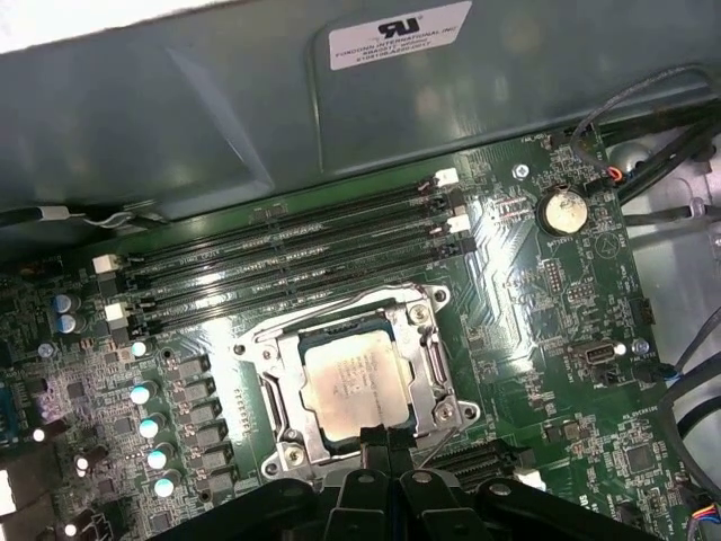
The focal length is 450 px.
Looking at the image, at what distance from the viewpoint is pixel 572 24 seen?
0.113 meters

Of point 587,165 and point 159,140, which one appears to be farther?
point 587,165

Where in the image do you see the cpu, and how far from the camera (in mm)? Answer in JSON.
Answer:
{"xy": [358, 380], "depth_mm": 198}

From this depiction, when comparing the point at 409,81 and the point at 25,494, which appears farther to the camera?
the point at 25,494

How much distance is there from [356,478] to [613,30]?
14.1 centimetres

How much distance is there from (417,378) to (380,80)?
13.0 cm

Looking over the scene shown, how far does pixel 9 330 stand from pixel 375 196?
0.176 m

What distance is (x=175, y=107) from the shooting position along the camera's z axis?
0.353ft

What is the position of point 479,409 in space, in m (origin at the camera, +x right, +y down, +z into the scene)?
(0.056, 0.062, 0.208)

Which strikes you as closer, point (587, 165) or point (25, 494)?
point (25, 494)

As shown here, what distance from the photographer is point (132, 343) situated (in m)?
0.196

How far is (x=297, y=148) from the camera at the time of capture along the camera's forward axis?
6.06 inches

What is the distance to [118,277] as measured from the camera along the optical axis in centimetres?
18.7

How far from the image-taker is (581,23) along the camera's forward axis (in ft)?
0.373

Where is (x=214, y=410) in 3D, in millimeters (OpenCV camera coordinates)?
(-66, 61, 200)

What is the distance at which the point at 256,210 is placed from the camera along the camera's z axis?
0.671 ft

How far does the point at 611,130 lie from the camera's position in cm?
22.9

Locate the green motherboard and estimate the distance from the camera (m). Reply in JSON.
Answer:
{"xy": [564, 327], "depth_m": 0.212}

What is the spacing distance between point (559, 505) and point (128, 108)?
13.5 cm
